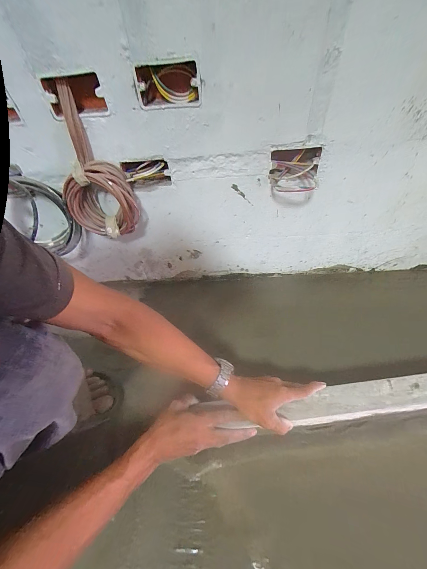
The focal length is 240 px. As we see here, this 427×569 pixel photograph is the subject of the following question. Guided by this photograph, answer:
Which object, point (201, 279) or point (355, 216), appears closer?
point (355, 216)

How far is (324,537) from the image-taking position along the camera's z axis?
1.118 ft

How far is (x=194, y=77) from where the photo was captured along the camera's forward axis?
39.8 centimetres

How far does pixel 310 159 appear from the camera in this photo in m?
0.486

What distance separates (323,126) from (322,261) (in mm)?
335

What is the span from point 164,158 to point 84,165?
0.527 feet

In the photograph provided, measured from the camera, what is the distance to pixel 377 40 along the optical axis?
0.379 metres

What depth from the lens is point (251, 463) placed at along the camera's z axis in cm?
40.5

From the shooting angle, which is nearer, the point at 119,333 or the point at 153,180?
the point at 119,333

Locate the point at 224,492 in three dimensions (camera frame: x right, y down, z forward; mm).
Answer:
(18, 338, 385)

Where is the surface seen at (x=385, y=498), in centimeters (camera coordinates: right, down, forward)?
(26.5, 32.9, 36.4)

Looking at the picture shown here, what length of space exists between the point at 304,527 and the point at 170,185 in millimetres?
643

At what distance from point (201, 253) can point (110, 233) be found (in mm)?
232

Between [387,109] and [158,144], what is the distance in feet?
1.390

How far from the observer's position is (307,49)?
38.5cm

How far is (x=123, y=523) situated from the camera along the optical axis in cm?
37.2

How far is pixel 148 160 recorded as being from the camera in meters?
0.485

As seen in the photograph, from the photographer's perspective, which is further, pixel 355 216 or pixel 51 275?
pixel 355 216

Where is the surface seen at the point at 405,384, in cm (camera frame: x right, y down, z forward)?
(32.8, 17.1, 40.3)

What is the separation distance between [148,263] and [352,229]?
0.545 metres

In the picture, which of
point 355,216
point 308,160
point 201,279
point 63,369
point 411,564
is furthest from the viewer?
point 201,279

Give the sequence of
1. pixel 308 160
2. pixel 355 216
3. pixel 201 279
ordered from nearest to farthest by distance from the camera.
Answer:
1. pixel 308 160
2. pixel 355 216
3. pixel 201 279

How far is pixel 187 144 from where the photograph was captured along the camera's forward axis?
463 mm
